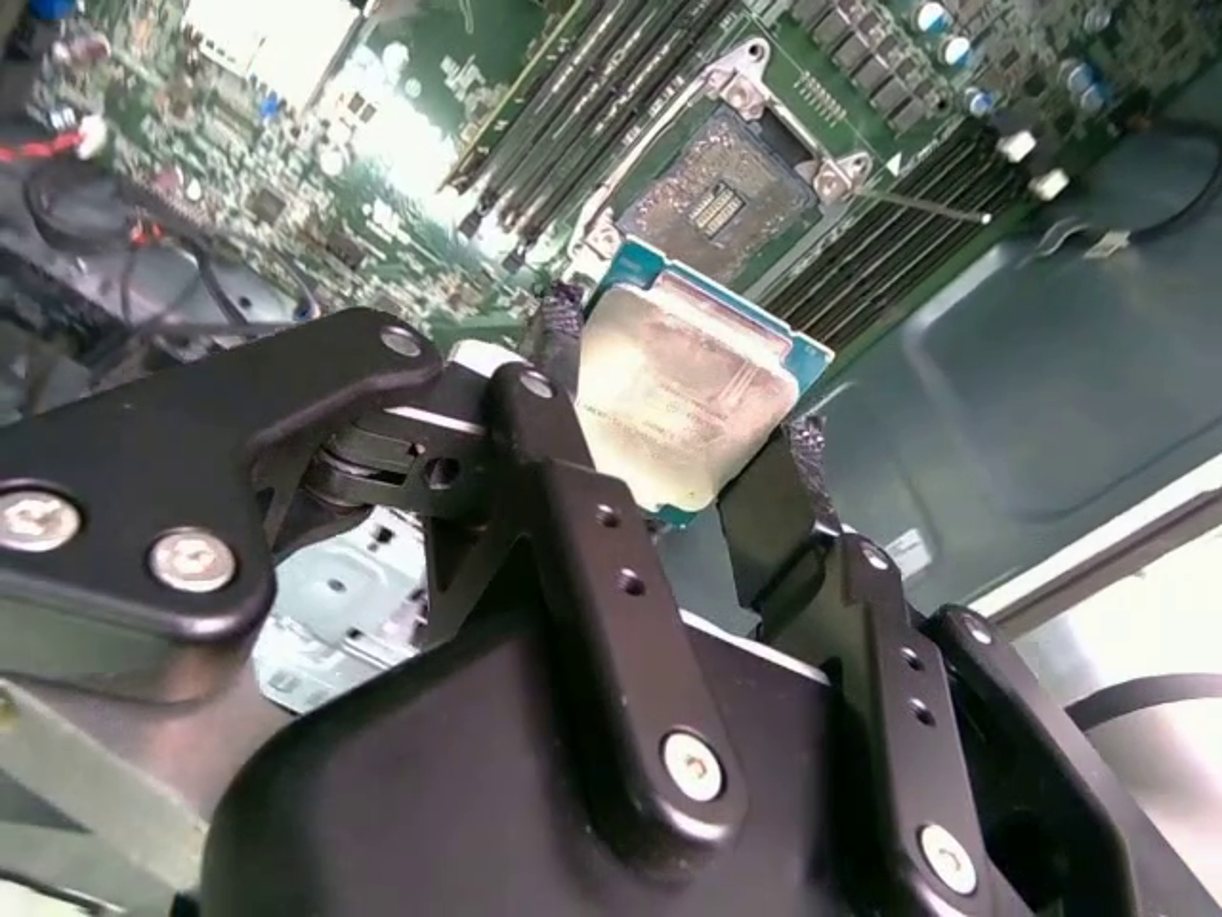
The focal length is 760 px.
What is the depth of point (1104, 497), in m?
0.195
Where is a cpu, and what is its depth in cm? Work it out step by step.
Pixel: (690, 384)
Endpoints: (581, 336), (763, 445)
Size in pixels = √((763 - 581)² + (445 - 336)²) = 212 px
Actual size ≈ 4.2 cm
Distance = focal length × actual size / size in pixels = 760 × 4.2 / 212 = 15.1 cm
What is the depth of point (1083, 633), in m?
0.348
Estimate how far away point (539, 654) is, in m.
0.074
